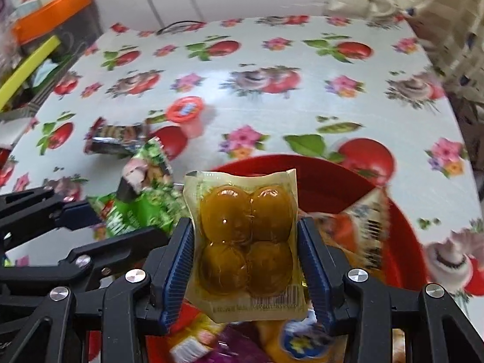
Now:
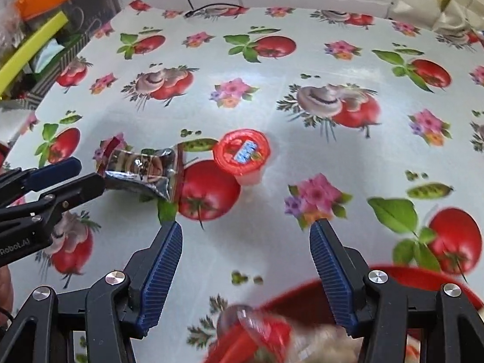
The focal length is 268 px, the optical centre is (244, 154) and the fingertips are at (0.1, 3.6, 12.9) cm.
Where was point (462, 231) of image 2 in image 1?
[373, 154]
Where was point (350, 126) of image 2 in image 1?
[274, 93]
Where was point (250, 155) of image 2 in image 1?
[189, 110]
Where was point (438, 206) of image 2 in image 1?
[347, 137]
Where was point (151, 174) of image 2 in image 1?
[126, 138]
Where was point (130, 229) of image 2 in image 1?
[110, 179]
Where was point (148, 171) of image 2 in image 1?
[124, 136]
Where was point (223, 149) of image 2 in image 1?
[172, 109]
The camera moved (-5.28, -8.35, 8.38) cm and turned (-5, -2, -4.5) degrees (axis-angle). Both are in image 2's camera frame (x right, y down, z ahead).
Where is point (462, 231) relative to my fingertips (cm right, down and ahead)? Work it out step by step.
Same point in image 1: (373, 154)
Lens distortion: too large to triangulate
Depth by eye ≈ 18.0 cm
Right of the camera ≈ 20.3 cm
Down from the camera ≈ 7.1 cm
Offset = (right, down, depth) − fingertips = (20.3, 7.1, 18.0) − (0.1, 3.6, 12.9) = (20.2, 3.5, 5.1) cm
Would the fingertips close on that exact spot? no
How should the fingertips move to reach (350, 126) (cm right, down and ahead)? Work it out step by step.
Same point in image 1: (274, 93)
Lens distortion: too large to triangulate
Depth by eye ≈ 27.2 cm
Right of the camera ≈ 11.4 cm
Down from the camera ≈ -3.0 cm
Offset = (right, down, depth) − fingertips = (11.4, -3.0, 27.2) − (0.1, 3.6, 12.9) = (11.3, -6.6, 14.3) cm
Would the fingertips close on that exact spot? no
